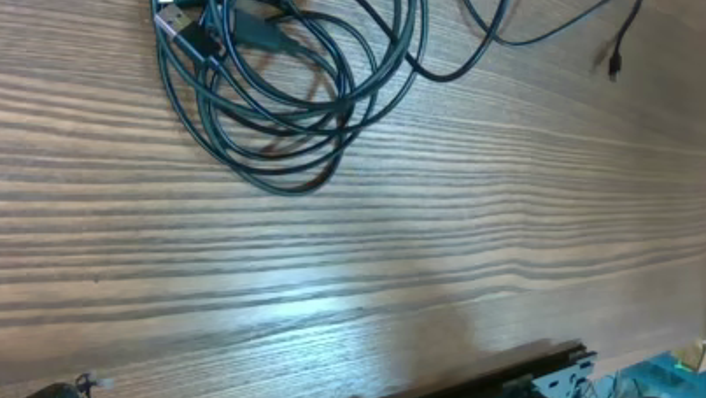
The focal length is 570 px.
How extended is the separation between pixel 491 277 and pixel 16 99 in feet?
1.205

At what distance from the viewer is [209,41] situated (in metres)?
0.278

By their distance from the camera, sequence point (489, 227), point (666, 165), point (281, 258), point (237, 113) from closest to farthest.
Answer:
point (237, 113), point (281, 258), point (489, 227), point (666, 165)

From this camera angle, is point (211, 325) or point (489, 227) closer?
point (211, 325)

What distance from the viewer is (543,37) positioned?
1.405ft

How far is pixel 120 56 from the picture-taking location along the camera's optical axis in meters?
0.262

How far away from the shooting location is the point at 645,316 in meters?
0.691

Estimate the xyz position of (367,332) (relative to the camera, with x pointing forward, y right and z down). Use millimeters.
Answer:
(409, 10, 97)

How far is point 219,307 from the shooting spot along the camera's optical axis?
1.085ft

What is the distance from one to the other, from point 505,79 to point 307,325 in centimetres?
22.6

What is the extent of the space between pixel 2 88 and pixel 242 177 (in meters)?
0.119

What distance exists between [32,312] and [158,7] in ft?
0.512

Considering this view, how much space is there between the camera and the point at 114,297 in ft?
0.959

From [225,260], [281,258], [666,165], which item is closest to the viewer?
[225,260]

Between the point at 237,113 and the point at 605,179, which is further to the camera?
the point at 605,179

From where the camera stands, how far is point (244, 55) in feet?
0.971

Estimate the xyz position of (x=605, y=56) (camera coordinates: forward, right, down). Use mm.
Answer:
(482, 215, -121)

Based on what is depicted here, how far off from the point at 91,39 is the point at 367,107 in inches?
6.16

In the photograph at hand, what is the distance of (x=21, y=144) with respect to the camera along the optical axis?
24.9 centimetres

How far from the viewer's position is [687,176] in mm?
643

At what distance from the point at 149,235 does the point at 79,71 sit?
0.087 meters

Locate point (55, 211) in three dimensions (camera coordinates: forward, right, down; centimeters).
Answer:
(26.4, -13.8, 0.6)

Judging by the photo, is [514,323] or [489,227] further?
[514,323]
